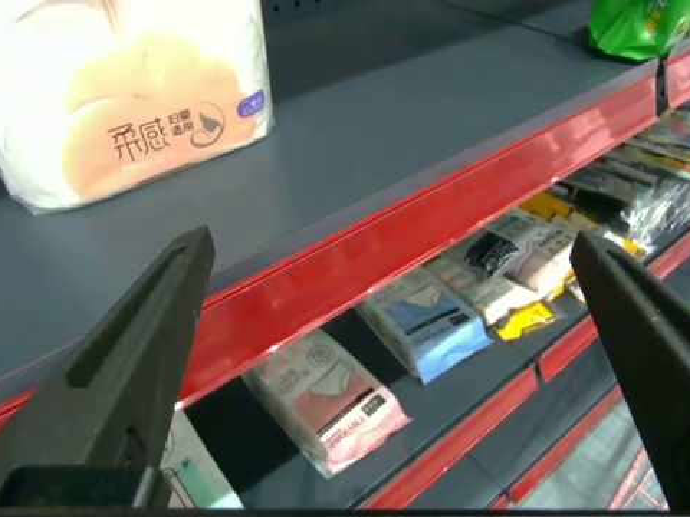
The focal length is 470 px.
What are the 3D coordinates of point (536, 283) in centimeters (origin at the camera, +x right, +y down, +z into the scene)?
(28.8, 3.8, 70.3)

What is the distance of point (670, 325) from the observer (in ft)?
0.313

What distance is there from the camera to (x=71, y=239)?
0.830ft

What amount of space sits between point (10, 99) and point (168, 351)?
194mm

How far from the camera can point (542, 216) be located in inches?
31.56

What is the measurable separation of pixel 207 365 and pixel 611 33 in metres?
0.399

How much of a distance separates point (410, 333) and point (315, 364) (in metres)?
0.134

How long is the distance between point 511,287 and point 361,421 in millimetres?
305

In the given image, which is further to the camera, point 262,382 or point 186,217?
point 262,382

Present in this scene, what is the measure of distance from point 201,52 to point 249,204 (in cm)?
8.5

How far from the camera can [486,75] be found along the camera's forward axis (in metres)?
0.376

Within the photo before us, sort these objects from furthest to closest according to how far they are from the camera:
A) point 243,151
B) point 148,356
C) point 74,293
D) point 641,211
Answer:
point 641,211 > point 243,151 > point 74,293 > point 148,356

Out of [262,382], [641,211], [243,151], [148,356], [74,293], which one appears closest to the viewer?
[148,356]

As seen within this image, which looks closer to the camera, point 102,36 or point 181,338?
point 181,338

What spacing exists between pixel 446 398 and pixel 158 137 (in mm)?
496

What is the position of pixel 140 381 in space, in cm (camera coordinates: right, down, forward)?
(-3.7, 2.2, 8.6)

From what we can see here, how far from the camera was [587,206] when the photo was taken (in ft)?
2.698

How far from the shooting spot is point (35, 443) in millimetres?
70

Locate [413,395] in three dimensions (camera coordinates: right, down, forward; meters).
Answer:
(0.091, 0.183, 0.628)

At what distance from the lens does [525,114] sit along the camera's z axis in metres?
0.320

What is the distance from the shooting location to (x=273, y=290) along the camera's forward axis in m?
0.236

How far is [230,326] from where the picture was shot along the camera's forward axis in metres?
0.228

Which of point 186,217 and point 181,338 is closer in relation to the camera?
point 181,338
